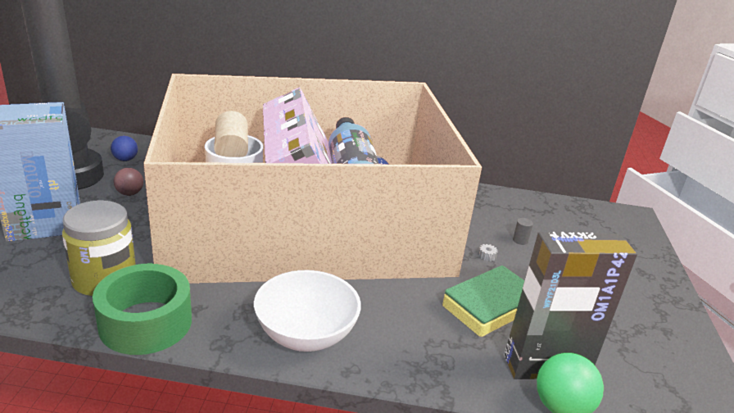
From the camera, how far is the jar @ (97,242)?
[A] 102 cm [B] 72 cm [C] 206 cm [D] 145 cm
[B] 72 cm
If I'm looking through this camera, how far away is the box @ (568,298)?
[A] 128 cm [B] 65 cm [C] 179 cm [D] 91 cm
[B] 65 cm
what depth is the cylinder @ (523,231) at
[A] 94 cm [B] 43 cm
[A] 94 cm
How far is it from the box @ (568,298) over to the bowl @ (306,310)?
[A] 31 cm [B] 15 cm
[A] 31 cm
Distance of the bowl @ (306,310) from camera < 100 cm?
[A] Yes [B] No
[A] Yes
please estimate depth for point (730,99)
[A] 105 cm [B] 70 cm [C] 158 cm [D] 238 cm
[C] 158 cm
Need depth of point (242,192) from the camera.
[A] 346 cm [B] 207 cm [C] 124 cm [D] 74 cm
[D] 74 cm
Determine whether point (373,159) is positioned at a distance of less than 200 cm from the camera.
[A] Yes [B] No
[A] Yes
